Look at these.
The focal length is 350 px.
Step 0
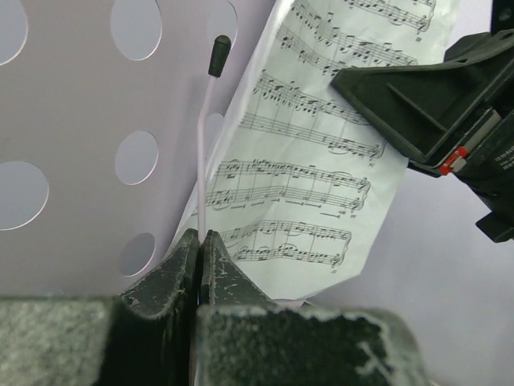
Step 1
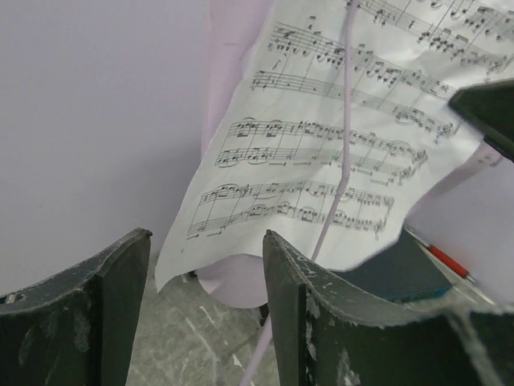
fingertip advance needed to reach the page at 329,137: 3.1 inches
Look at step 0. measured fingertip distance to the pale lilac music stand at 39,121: 3.0 inches
